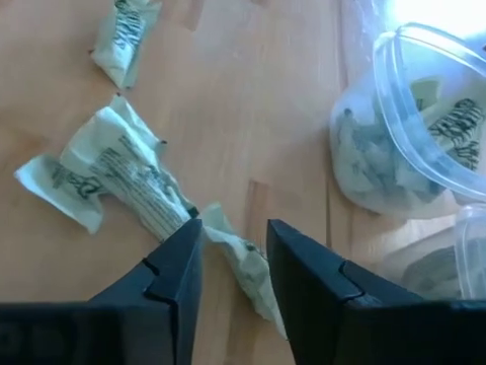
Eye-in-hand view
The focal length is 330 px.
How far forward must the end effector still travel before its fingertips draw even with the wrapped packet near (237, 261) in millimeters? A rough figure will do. 13
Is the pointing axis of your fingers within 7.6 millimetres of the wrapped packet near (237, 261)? No.
